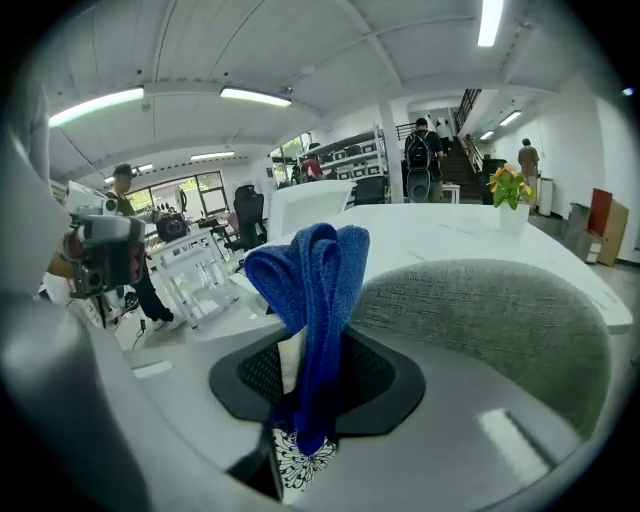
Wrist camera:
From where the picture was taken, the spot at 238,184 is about 536.4 centimeters away.
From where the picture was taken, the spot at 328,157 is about 306.3 centimeters away.
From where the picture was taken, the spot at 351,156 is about 265.2 centimeters away.
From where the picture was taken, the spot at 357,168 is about 283.2 centimeters away.
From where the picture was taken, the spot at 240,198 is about 160.3 centimeters away.
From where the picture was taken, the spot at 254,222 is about 177.9 centimeters away.
